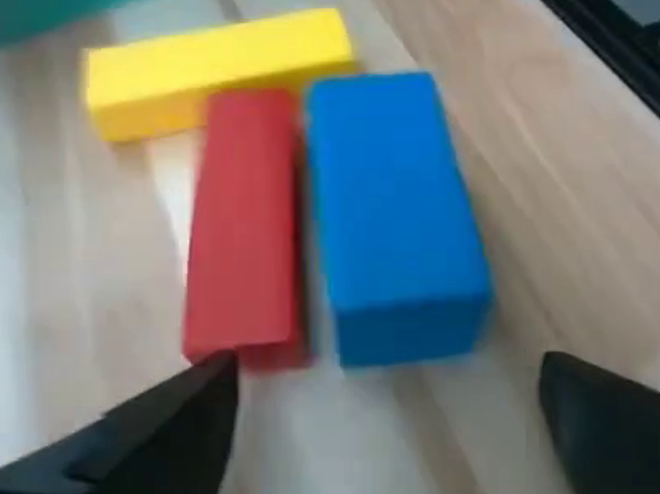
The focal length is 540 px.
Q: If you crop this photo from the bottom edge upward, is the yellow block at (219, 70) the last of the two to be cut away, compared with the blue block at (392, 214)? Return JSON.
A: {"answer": "yes"}
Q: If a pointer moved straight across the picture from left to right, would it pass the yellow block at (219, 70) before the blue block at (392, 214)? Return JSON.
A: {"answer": "yes"}
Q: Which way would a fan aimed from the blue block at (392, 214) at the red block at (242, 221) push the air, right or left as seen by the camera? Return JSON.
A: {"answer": "left"}
